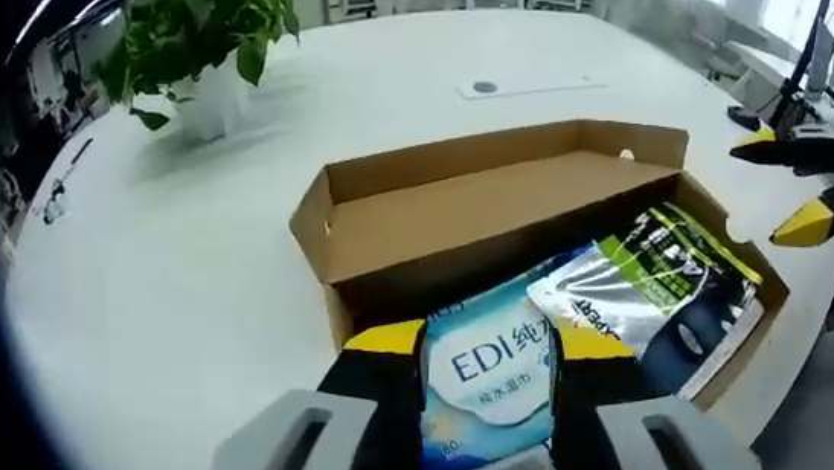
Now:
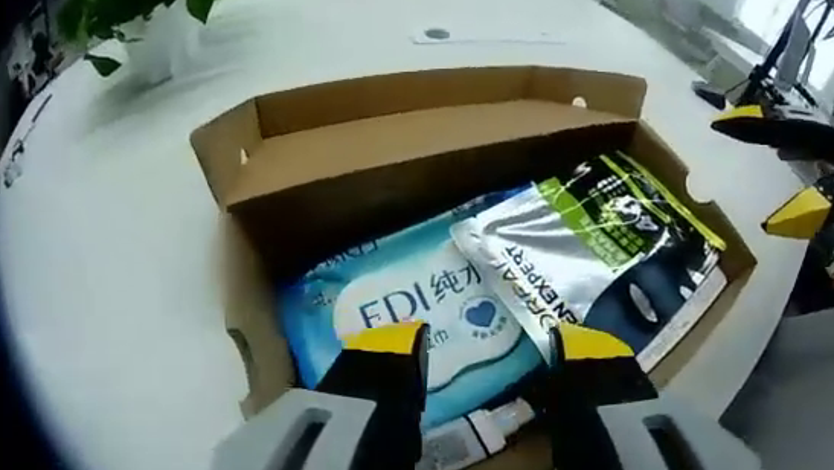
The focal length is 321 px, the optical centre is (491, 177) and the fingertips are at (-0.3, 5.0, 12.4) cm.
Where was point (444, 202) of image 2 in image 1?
[518, 263]
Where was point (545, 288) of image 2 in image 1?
[609, 333]
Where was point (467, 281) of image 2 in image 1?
[544, 332]
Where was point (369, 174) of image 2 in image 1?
[455, 249]
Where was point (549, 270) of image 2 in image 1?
[612, 318]
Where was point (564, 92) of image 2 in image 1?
[612, 144]
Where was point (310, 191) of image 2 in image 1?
[405, 266]
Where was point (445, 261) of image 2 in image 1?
[525, 316]
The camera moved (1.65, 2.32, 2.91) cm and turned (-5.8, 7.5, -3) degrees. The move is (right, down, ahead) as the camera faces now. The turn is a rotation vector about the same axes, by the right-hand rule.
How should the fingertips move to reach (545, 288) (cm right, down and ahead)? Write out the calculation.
In image 1: (609, 333)
Lens distortion: too large to triangulate
Depth ≈ 15.8 cm
Right of the camera ≈ 2.8 cm
Down from the camera ≈ 5.7 cm
From the fingertips = (right, down, depth) − fingertips = (2.8, 5.7, 15.8) − (-0.3, 5.0, 12.4) = (3.1, 0.7, 3.4) cm
Between the fingers? no
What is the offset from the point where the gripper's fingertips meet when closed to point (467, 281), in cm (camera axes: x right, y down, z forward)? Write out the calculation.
In image 1: (544, 332)
Lens distortion: too large to triangulate
Depth ≈ 16.8 cm
Right of the camera ≈ -1.3 cm
Down from the camera ≈ 5.6 cm
From the fingertips = (right, down, depth) − fingertips = (-1.3, 5.6, 16.8) − (-0.3, 5.0, 12.4) = (-1.0, 0.6, 4.4) cm
Between the fingers? no
